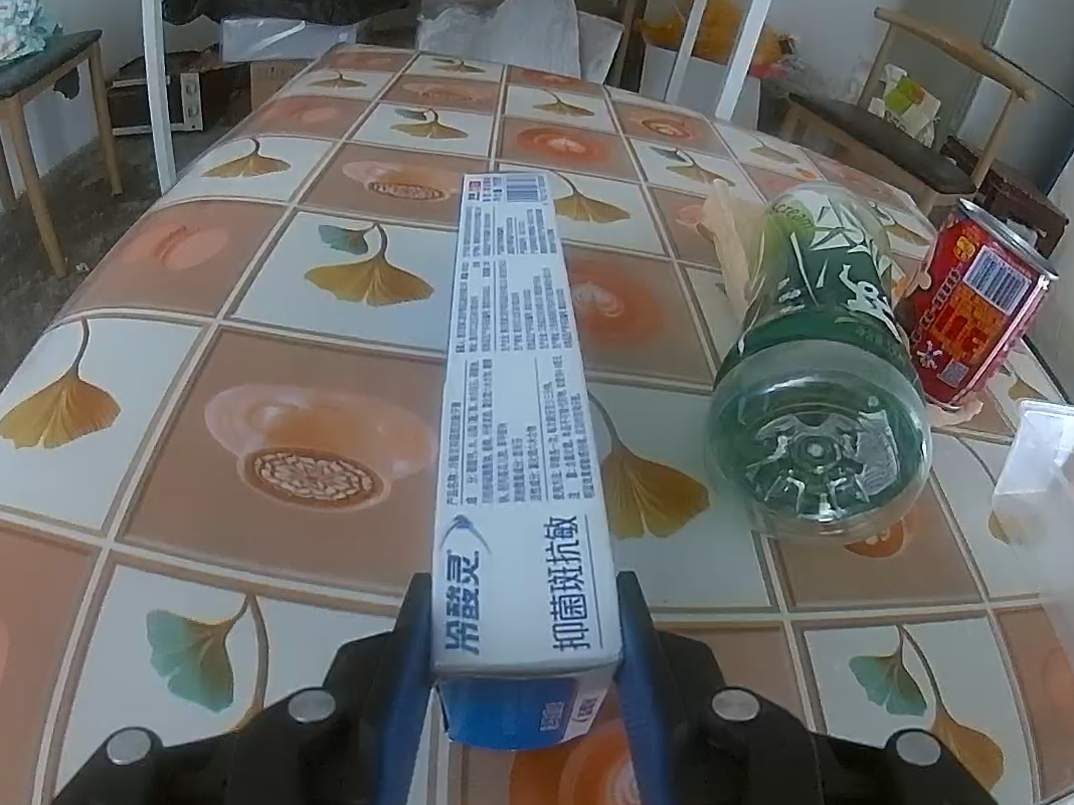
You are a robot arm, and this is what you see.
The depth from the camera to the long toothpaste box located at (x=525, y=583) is 11.4 cm.
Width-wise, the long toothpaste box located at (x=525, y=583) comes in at 3.4 cm.
